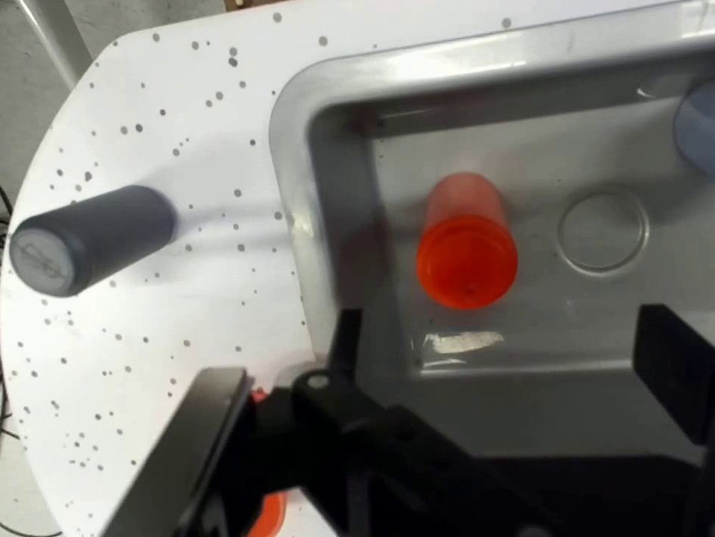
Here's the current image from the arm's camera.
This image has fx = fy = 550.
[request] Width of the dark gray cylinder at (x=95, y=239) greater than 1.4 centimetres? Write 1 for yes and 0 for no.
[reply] 1
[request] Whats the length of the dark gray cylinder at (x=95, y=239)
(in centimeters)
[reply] 5.8
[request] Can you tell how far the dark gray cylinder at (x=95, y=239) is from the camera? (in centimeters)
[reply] 17.8
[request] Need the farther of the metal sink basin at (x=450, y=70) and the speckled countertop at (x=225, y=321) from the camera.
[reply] speckled countertop
